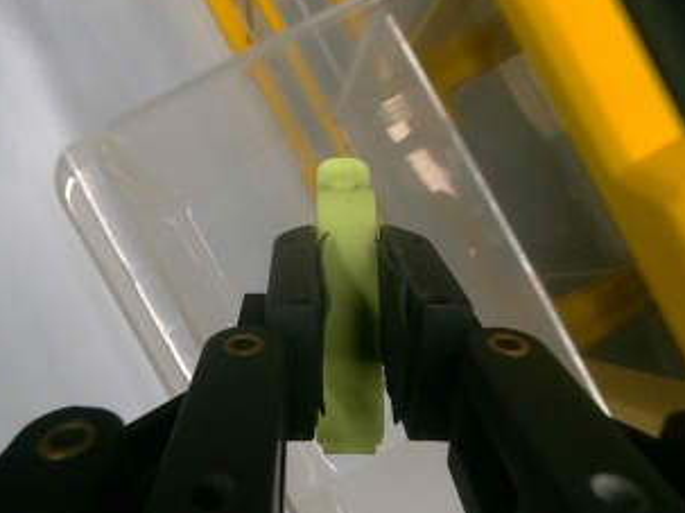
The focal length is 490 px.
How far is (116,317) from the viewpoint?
36.6cm

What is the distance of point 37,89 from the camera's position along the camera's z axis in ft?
1.20

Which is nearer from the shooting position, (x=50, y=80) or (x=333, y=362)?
(x=333, y=362)

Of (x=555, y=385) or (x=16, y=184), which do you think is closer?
(x=555, y=385)

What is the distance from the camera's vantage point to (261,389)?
62 millimetres

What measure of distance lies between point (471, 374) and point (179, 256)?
13.40 inches

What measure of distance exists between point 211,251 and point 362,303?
301mm

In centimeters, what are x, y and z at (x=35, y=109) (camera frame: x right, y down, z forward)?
(-23.8, -11.4, 36.3)

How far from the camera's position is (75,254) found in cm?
36.4

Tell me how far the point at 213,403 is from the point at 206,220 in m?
0.34

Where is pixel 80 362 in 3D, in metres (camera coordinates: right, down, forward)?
(-0.200, 0.081, 0.361)

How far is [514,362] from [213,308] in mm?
334

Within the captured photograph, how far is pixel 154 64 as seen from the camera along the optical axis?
38.0 centimetres

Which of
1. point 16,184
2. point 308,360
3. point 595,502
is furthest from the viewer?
point 16,184

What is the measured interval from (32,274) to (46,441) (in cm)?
36.3

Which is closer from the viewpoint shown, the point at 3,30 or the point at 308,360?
the point at 308,360

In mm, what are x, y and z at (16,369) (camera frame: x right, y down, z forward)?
(-245, 85, 352)

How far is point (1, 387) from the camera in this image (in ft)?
1.15

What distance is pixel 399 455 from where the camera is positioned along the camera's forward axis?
0.39 metres

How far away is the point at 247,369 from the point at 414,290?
31 millimetres

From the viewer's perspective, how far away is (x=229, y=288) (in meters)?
0.38

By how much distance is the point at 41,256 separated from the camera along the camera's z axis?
0.36 meters

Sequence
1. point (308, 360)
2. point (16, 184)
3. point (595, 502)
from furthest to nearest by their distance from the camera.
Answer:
point (16, 184) > point (308, 360) > point (595, 502)
